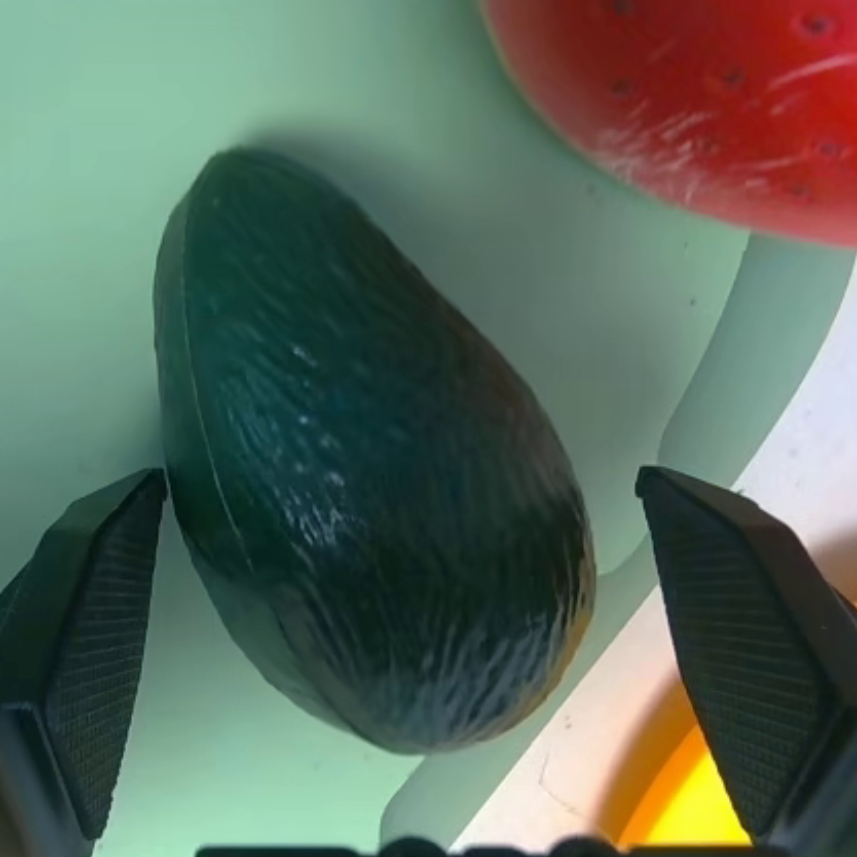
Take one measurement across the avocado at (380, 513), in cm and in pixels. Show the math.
Actual span: about 9.7 cm
Edges: (158, 254), (542, 702)
Span in the image = sqrt((542 - 158)^2 + (702 - 254)^2) = 590 px
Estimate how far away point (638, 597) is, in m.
0.182
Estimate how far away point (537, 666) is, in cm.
12.8
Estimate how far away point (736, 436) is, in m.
0.183
